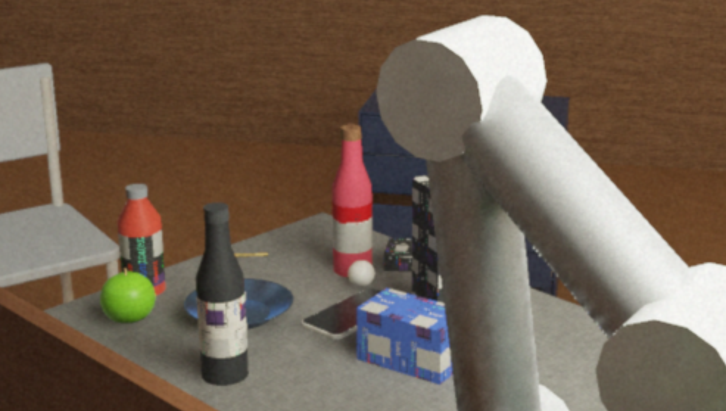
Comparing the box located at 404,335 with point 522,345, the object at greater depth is the box located at 404,335.
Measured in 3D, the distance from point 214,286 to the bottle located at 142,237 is thirty centimetres.
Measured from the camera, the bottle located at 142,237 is one hundred seventy centimetres away.
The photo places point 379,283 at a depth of one hundred seventy-seven centimetres.
